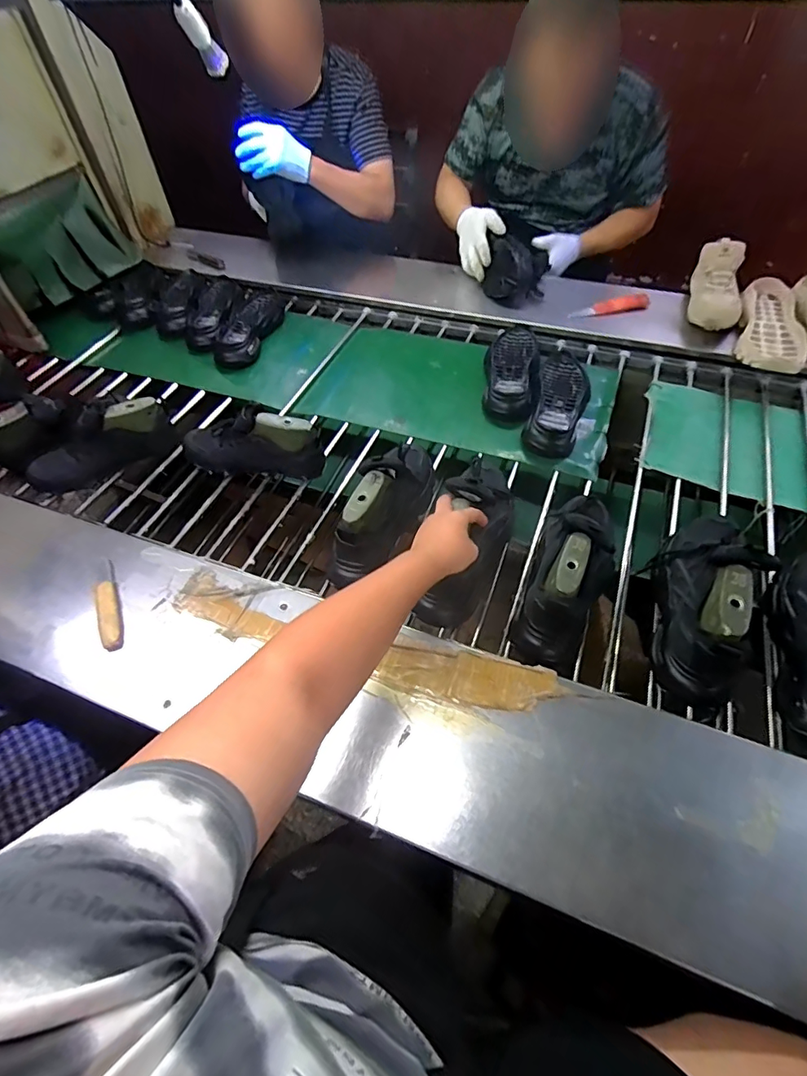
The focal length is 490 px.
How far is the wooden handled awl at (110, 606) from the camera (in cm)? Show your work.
Edges: (104, 564), (116, 651)
Physical span across the line of sight ≈ 12.7 cm
Span in pixels = √((116 - 104)² + (651 - 564)²) = 88 px
Distance from the camera = focal length × physical span / span in pixels = 490 × 12.7 / 88 = 70.7 cm
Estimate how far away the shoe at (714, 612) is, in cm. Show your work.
Edges: (726, 518), (666, 693)
Physical span across the line of sight ≈ 24.7 cm
Span in pixels = √((726 - 666)² + (693 - 518)²) = 185 px
Distance from the camera = focal length × physical span / span in pixels = 490 × 24.7 / 185 = 65.4 cm
